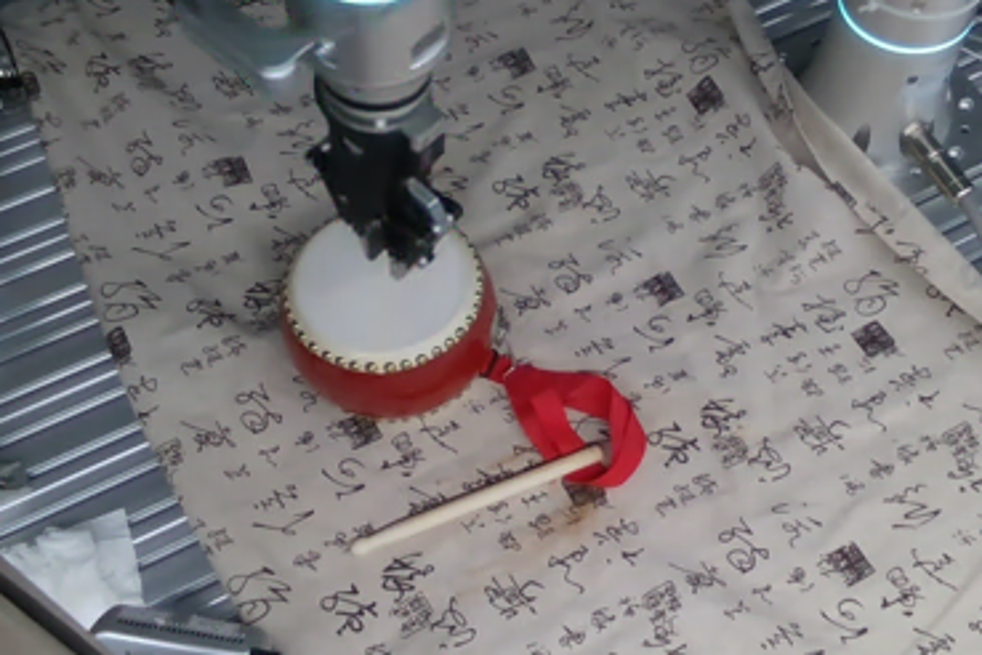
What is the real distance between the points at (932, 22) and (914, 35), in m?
0.020
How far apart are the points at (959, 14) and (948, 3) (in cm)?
2.4
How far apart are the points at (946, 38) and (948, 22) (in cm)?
2.2
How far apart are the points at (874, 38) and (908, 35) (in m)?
0.031
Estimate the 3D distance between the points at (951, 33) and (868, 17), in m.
0.073
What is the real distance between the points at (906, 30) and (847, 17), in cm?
5.9
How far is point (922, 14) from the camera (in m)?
1.039
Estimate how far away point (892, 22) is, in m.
1.055
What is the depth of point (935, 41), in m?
1.071
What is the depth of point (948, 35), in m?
1.070
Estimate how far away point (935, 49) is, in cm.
108.0
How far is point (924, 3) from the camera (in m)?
1.028
